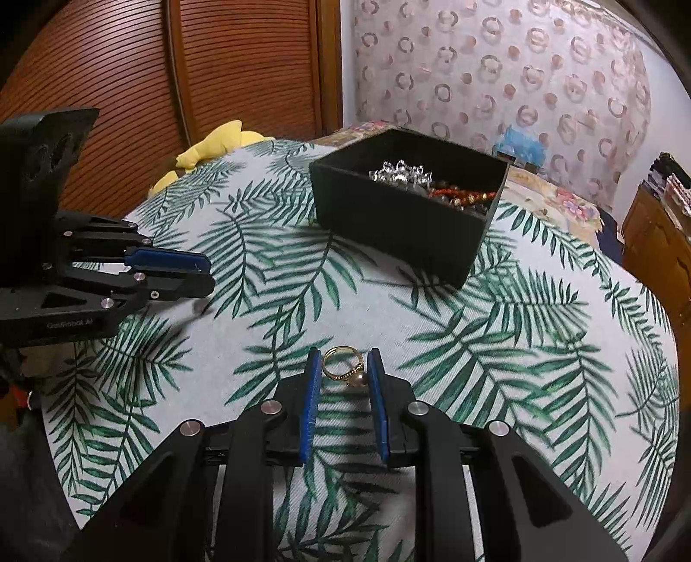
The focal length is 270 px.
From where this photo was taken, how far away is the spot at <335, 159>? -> 19.6 centimeters.
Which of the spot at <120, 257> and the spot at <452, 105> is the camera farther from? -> The spot at <452, 105>.
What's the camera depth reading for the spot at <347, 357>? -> 14.2 centimeters.
